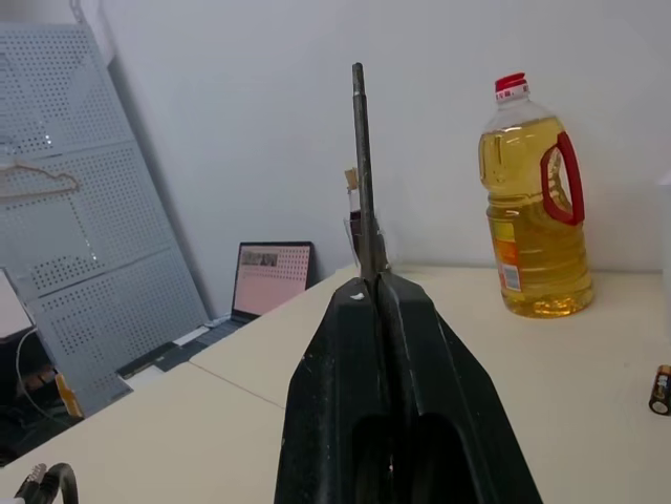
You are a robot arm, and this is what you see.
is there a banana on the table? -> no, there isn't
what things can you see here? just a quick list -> oil bottle, metal rod, black gripper, laptop, battery, pegboard, hanger, table
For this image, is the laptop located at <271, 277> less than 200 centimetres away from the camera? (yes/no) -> yes
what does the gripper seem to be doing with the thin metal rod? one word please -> holding
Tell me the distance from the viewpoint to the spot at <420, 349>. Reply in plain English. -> Somewhere near 6.7 centimetres.
